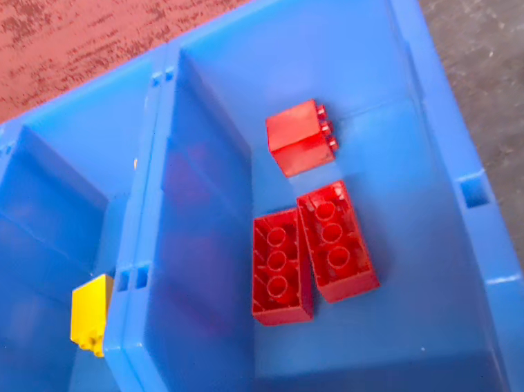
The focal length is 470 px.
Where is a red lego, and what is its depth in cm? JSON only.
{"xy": [341, 258], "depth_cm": 27.2}
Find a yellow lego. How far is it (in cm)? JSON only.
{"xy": [92, 295], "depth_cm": 34.2}
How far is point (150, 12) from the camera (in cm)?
52.5
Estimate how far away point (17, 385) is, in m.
0.313
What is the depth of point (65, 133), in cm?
38.6
